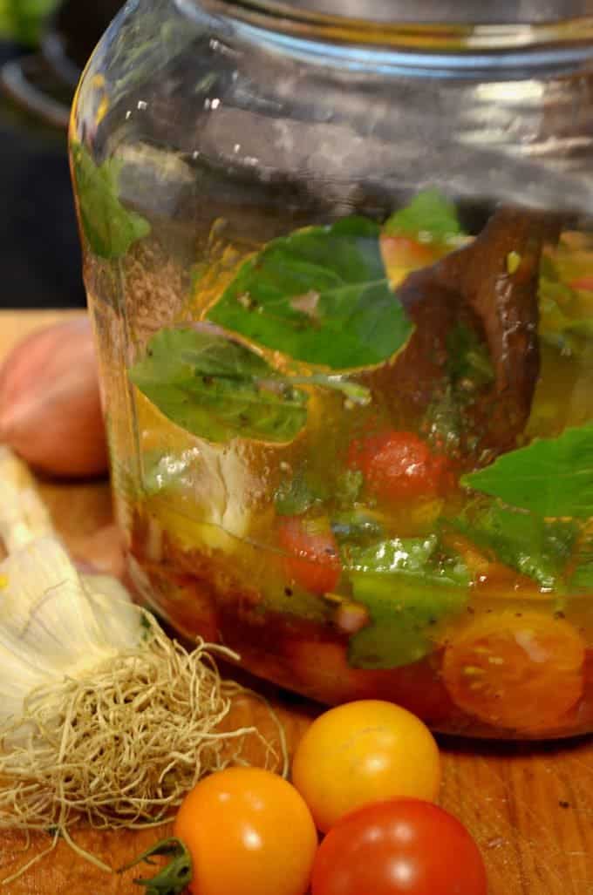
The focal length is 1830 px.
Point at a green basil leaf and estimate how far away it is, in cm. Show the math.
Location: (318, 298)
Edges: (225, 291), (400, 303)
Span in the image = √((400 − 225)² + (303 − 291)²) = 175 px
True span ≈ 3.3 cm
Distance = focal length × true span / span in the image = 1830 × 3.3 / 175 = 34.5 cm
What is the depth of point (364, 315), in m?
0.342
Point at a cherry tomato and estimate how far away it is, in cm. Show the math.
Location: (364, 760)
Edges: (292, 777), (433, 742)
Span in the image = √((433 − 292)² + (777 − 742)²) = 145 px
True span ≈ 2.9 cm
Distance = focal length × true span / span in the image = 1830 × 2.9 / 145 = 36.6 cm
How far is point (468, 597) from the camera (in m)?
0.367
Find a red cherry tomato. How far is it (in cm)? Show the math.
Location: (399, 466)
Edges: (349, 451), (451, 482)
Span in the image = √((451 − 349)² + (482 − 451)²) = 107 px
True span ≈ 2.1 cm
Distance = focal length × true span / span in the image = 1830 × 2.1 / 107 = 35.9 cm
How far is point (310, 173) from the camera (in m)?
0.345
